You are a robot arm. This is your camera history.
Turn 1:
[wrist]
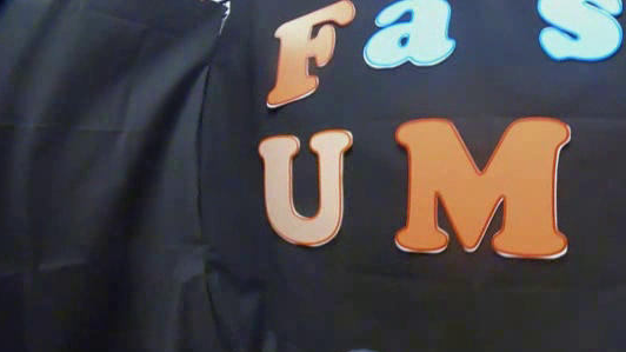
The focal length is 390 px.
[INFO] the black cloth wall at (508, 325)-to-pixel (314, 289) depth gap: 32 centimetres
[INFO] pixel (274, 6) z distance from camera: 125 centimetres
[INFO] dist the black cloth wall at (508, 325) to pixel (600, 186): 38 centimetres
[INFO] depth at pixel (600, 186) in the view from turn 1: 56 centimetres
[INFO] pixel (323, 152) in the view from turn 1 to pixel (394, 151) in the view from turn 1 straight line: 20 centimetres
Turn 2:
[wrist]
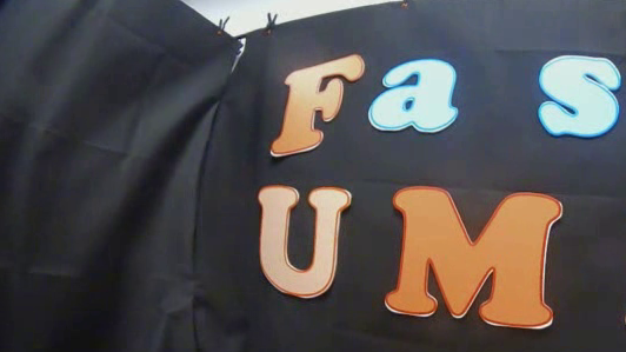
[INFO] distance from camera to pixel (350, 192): 96 centimetres
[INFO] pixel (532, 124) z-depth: 73 centimetres
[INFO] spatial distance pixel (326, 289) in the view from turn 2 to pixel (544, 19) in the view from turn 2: 97 centimetres
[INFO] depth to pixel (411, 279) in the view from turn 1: 79 centimetres
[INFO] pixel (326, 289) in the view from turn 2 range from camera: 92 centimetres
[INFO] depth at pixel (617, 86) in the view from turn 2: 64 centimetres
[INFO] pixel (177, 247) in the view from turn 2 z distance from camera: 122 centimetres
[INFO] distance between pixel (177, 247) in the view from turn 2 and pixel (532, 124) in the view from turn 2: 112 centimetres
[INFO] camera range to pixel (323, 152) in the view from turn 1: 98 centimetres
